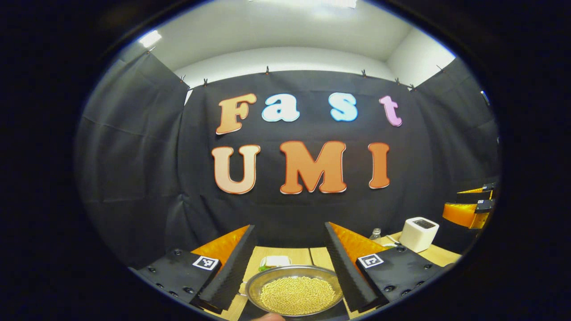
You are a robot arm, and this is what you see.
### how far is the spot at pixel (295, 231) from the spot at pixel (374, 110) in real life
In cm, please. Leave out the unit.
96.9

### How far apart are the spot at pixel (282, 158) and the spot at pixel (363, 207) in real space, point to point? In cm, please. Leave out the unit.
54.5

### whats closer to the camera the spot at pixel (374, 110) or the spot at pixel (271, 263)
spot at pixel (271, 263)

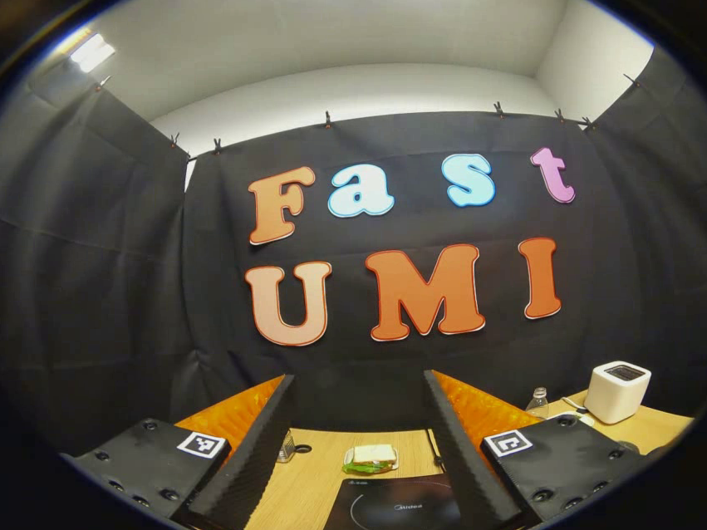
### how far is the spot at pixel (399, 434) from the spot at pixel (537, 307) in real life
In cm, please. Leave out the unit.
63.2

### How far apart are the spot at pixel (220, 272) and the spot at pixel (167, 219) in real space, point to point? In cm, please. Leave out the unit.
34.5

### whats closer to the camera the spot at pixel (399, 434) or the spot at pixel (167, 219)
spot at pixel (399, 434)

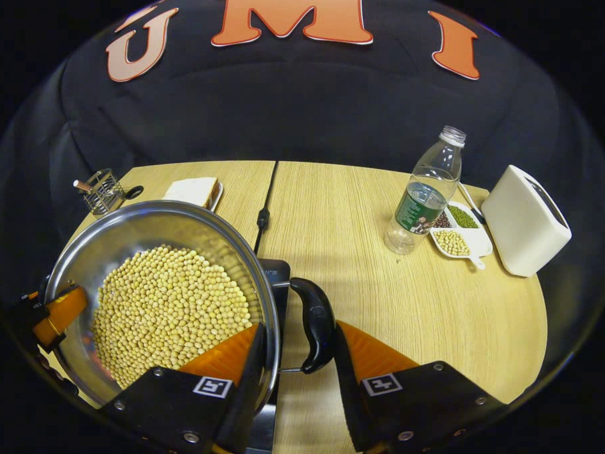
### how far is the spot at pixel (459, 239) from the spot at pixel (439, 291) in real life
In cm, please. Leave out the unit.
12.9

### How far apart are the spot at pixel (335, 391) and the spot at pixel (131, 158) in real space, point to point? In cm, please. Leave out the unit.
83.3

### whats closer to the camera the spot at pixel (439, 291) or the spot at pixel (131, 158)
spot at pixel (439, 291)

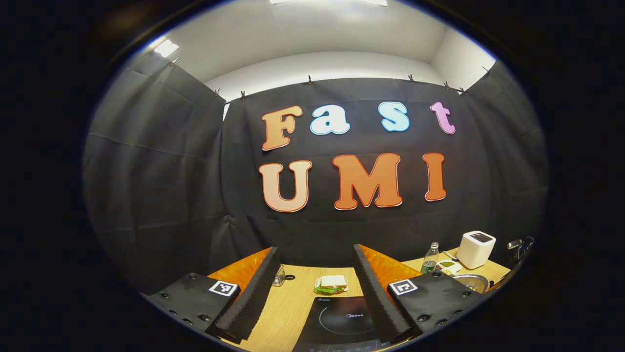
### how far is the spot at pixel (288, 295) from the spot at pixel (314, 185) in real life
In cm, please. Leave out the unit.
62.0

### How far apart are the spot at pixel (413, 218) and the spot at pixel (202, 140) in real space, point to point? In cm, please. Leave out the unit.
131.6

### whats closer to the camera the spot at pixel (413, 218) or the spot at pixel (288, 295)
spot at pixel (288, 295)

